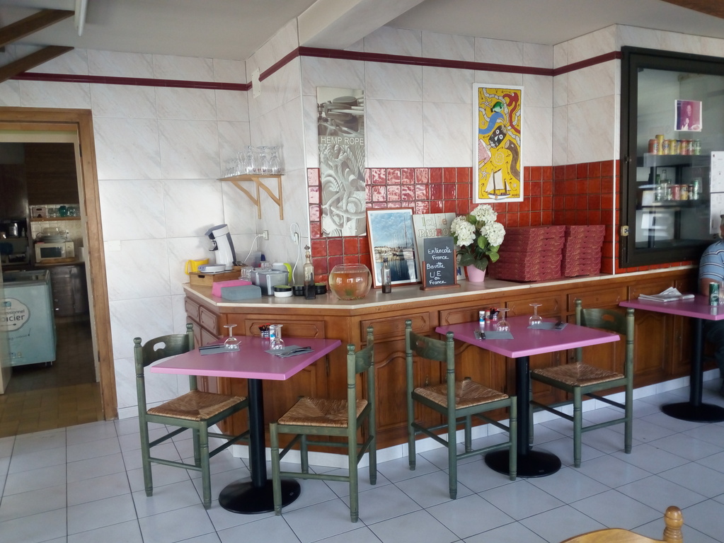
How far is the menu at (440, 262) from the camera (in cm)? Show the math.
Endpoints: (440, 236), (440, 287)
Actual size: about 31.3 cm
Size in the image = 287 - 236 = 51 px
Focal length: about 560 px
Distance from the camera = focal length * actual size / size in the image = 560 * 31.3 / 51 = 343.7 cm
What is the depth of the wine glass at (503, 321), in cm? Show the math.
Endpoints: (502, 308), (502, 331)
Actual size: about 13.1 cm
Size in the image = 331 - 308 = 23 px
Distance from the camera = focal length * actual size / size in the image = 560 * 13.1 / 23 = 319.0 cm
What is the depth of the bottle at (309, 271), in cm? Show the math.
Endpoints: (306, 244), (310, 299)
Actual size: about 33.3 cm
Size in the image = sqrt((310 - 306)^2 + (299 - 244)^2) = 55 px
Distance from the camera = focal length * actual size / size in the image = 560 * 33.3 / 55 = 339.1 cm
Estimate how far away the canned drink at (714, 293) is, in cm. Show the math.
Endpoints: (712, 282), (715, 305)
Actual size: about 15.7 cm
Size in the image = sqrt((715 - 712)^2 + (305 - 282)^2) = 23 px
Distance from the camera = focal length * actual size / size in the image = 560 * 15.7 / 23 = 382.3 cm
